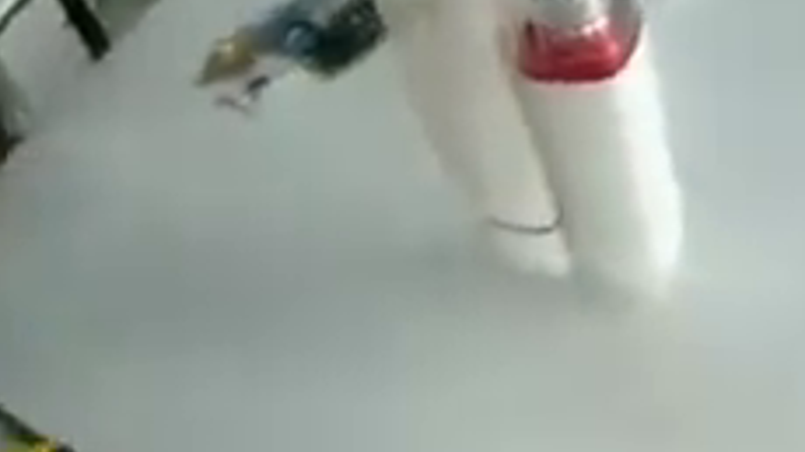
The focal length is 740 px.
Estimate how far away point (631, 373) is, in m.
0.284
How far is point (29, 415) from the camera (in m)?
0.361
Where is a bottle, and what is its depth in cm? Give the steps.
Position in the image: (586, 75)
Opposite edges: (532, 139), (663, 113)
Span in the image = sqrt((663 - 532)^2 + (139 - 113)^2) = 134 px
Real span: about 4.7 cm
Distance from the camera = focal length * real span / span in the image = 740 * 4.7 / 134 = 26.0 cm
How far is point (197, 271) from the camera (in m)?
0.415
